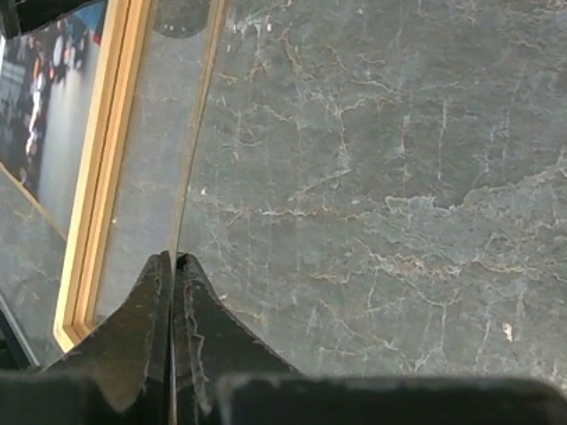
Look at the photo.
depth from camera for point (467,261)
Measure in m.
Around 0.20 meters.
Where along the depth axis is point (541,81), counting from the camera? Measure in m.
Around 0.19 meters.
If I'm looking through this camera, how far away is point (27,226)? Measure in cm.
Around 53 centimeters.
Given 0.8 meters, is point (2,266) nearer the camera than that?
Yes.
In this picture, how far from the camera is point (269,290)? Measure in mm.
Around 274 millimeters.
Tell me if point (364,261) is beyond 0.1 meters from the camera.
Yes.
